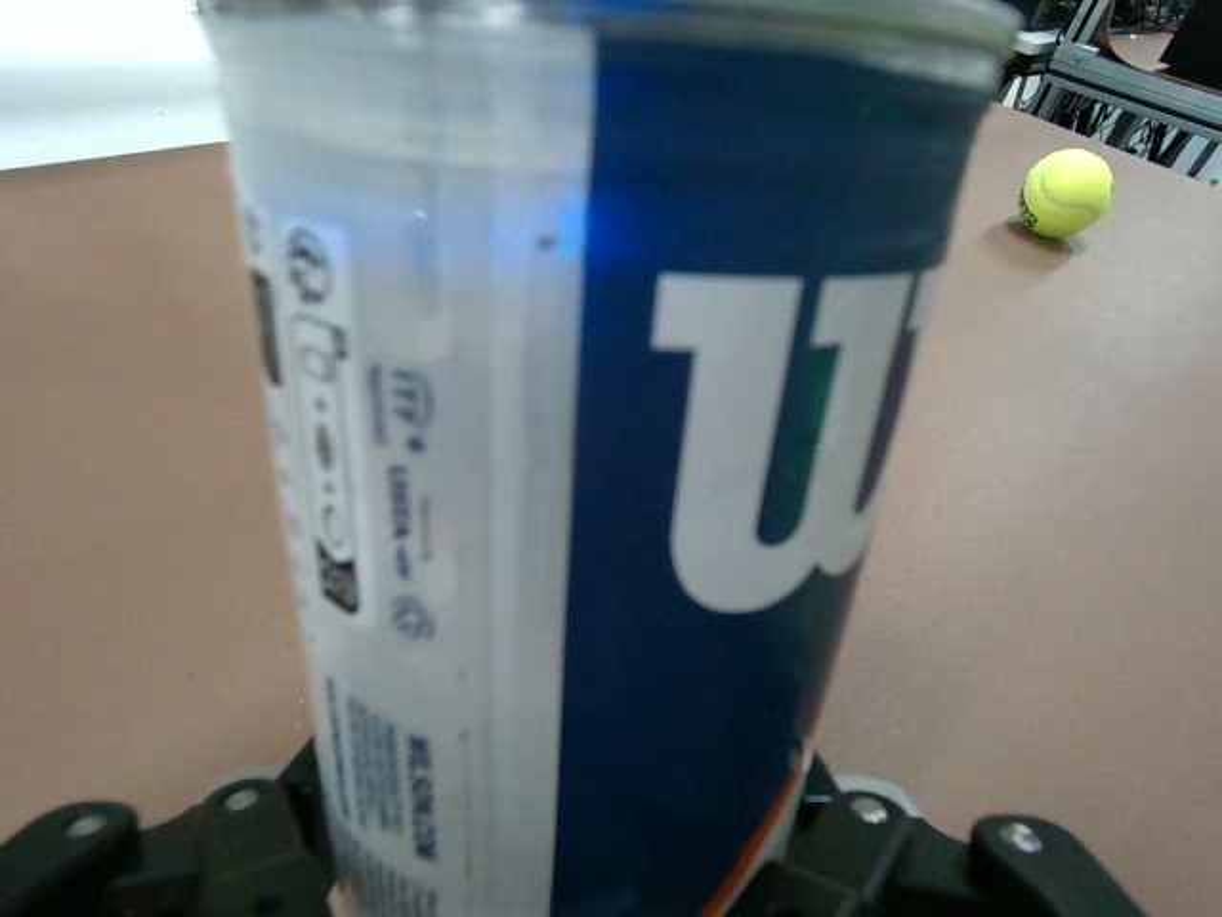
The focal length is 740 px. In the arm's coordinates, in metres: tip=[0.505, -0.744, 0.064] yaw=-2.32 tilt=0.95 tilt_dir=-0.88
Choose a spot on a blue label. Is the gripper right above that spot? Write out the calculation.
Blue label: pixel (774, 190)
Going straight down, the gripper lands at: (542, 860)
Offset right in the image ≈ 0.001 m
Offset up in the image ≈ -0.023 m (as if seen from straight overhead; perspective puts the point's pixel above the landing spot)
Image right, in the arm's axes = (cos(yaw), sin(yaw)) = (cos(-2.32), sin(-2.32)) = (-0.681, -0.732)
Image up, in the arm's axes = (-sin(yaw), cos(yaw)) = (0.732, -0.681)
Move = offset right × image right + offset up × image up = 0.001 × (-0.681, -0.732) + (-0.023) × (0.732, -0.681) = (-0.018, 0.015) m
Goal = tip + move = (0.505, -0.744) + (-0.018, 0.015) = (0.487, -0.729) m
Length of the move = √((-0.018)² + 0.015²) = 0.023 m
Lined up (within 0.02 m)? 0.023 ≥ 0.02, so no
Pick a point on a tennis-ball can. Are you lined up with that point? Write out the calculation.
Tennis-ball can: pixel (592, 258)
Going straight down, the gripper lands at: (542, 860)
Offset right in the image ≈ -0.012 m (as if seen from straight overhead; perspective puts the point's pixel right of the landing spot)
Offset up in the image ≈ -0.026 m (as if seen from straight overhead; perspective puts the point's pixel above the landing spot)
Image right, in the arm's axes = (cos(yaw), sin(yaw)) = (cos(-2.32), sin(-2.32)) = (-0.681, -0.732)
Image up, in the arm's axes = (-sin(yaw), cos(yaw)) = (0.732, -0.681)
Move = offset right × image right + offset up × image up = -0.012 × (-0.681, -0.732) + (-0.026) × (0.732, -0.681) = (-0.011, 0.026) m
Goal = tip + move = (0.505, -0.744) + (-0.011, 0.026) = (0.494, -0.718) m
Length of the move = √((-0.011)² + 0.026²) = 0.028 m
Lined up (within 0.02 m)? 0.028 ≥ 0.02, so no
